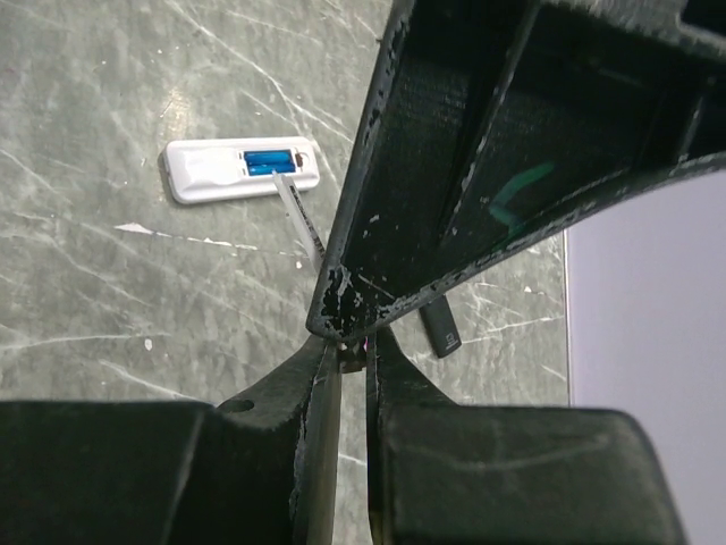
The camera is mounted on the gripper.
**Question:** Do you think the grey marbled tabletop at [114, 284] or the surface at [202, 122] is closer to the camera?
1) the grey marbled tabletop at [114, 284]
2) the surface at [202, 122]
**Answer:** 1

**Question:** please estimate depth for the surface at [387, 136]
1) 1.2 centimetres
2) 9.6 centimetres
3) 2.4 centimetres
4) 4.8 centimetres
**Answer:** 2

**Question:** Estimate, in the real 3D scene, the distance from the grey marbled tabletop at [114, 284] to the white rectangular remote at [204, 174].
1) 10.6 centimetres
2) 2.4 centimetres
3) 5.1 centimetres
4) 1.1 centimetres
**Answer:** 1

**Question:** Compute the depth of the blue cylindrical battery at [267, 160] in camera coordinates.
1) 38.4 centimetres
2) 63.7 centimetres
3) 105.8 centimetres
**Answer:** 1

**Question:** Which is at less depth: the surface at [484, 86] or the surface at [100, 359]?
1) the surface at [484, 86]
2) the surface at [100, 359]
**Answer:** 1

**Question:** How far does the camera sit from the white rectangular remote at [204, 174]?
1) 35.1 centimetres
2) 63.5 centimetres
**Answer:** 1

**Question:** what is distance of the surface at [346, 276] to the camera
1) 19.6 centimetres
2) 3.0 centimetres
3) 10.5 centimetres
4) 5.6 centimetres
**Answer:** 3

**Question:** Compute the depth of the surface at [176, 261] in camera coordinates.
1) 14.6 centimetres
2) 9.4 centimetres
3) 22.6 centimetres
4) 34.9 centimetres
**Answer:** 4

